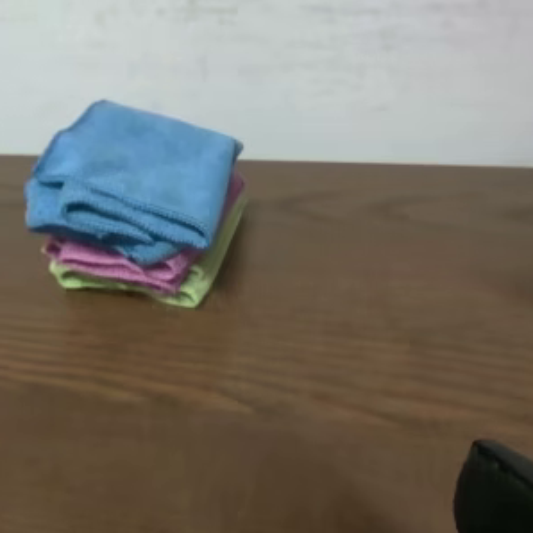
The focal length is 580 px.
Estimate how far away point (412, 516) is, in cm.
26.3
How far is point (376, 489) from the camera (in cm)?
27.6
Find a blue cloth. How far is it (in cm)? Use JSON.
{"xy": [127, 186], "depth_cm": 37.7}
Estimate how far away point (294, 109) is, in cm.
62.7
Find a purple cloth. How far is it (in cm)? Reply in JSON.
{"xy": [99, 262], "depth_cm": 39.0}
